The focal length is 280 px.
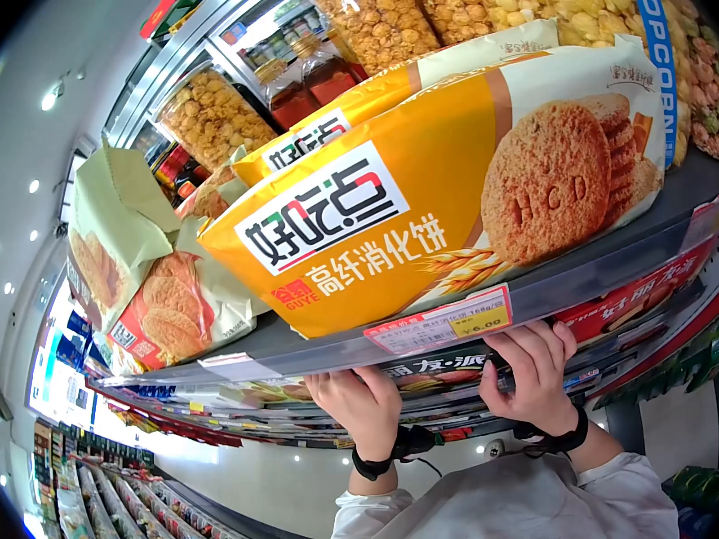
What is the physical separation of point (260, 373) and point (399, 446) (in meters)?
0.19

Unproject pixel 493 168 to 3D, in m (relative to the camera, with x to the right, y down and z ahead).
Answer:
(0.044, -0.033, 0.079)

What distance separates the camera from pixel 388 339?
5.45 inches

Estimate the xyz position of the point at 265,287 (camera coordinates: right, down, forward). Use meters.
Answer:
(-0.043, 0.008, 0.121)

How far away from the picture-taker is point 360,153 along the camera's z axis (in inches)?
3.17

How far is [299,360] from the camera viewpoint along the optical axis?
17.3 cm

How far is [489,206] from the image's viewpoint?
0.09 metres

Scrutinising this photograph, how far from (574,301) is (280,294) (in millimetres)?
148

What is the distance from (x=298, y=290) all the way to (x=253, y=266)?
0.02m

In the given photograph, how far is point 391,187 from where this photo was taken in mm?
86

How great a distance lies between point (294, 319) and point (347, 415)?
0.454 feet

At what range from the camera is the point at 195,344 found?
207 millimetres

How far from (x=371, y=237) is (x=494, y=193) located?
0.05m

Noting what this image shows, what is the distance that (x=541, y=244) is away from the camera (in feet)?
0.33

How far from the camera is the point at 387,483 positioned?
0.30 m

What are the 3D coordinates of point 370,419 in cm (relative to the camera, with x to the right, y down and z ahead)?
(0.9, 13.5, 22.5)

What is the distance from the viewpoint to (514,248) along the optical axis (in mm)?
101
